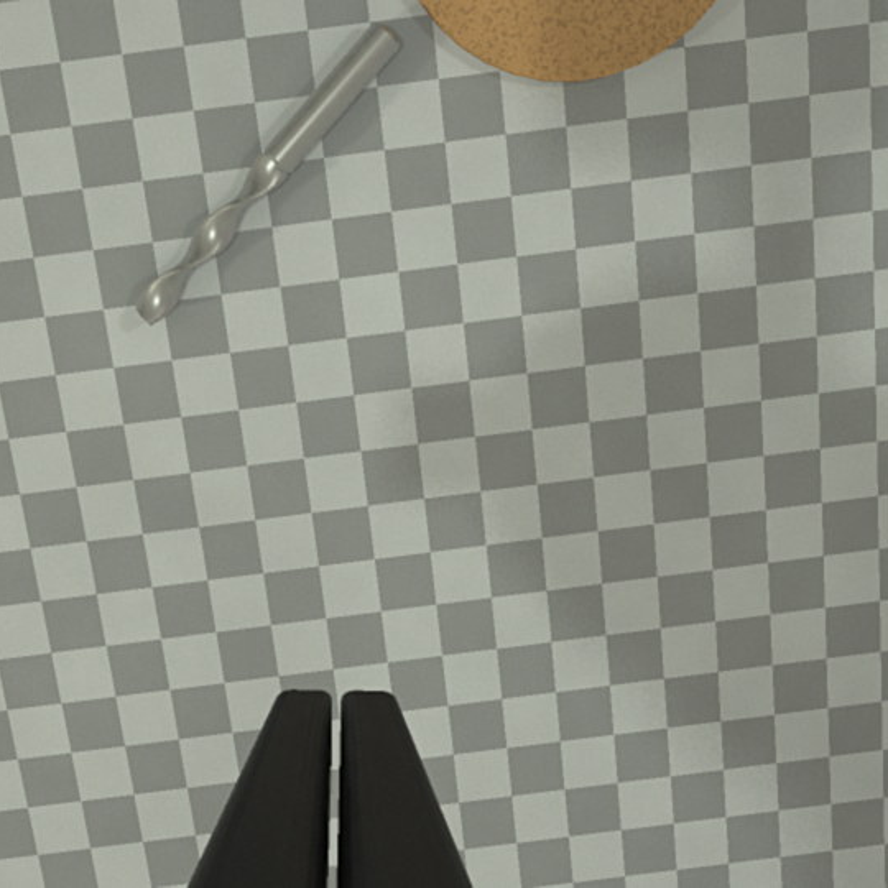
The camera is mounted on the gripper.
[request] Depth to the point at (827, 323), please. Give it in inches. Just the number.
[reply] 12.4
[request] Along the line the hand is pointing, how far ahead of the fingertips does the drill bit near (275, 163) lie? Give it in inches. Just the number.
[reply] 8.3
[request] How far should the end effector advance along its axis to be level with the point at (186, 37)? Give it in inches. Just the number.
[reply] 8.8
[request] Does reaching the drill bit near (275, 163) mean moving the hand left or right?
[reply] left
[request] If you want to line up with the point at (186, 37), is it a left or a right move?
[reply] left
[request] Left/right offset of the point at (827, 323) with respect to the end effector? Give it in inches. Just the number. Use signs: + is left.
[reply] -5.0
